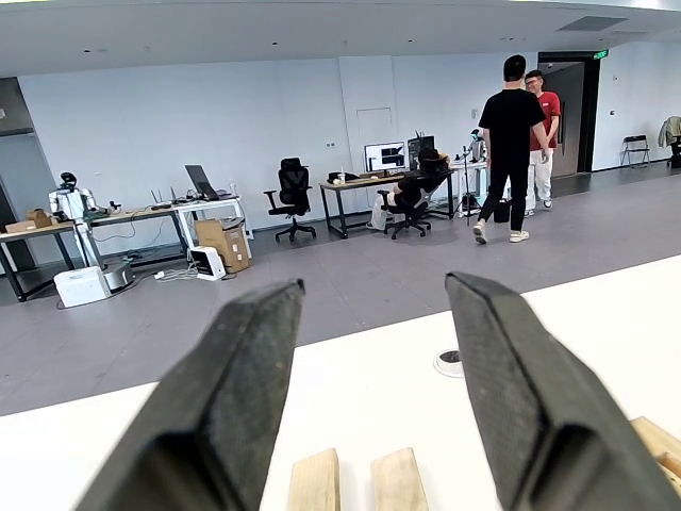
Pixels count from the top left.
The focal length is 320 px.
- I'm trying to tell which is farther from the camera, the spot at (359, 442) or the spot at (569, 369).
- the spot at (359, 442)
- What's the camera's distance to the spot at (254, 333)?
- about 68 mm
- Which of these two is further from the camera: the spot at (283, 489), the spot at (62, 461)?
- the spot at (62, 461)
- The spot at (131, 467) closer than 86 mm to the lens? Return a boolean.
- true
